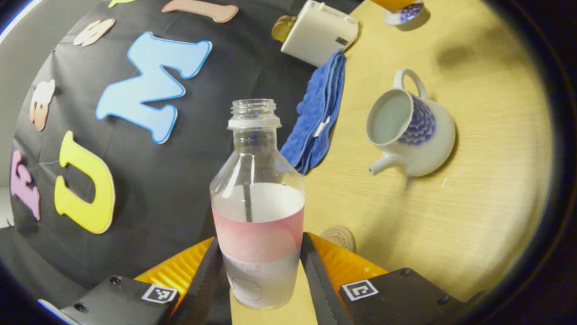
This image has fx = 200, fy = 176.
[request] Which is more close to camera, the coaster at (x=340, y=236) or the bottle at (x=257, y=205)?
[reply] bottle
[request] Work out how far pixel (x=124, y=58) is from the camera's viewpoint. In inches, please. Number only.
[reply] 14.9
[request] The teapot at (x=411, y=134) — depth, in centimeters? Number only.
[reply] 13.6
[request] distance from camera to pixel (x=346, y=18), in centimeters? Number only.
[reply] 36.1
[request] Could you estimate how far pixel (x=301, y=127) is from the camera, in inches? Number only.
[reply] 19.8
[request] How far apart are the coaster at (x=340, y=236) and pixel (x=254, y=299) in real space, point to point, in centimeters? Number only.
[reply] 16.6
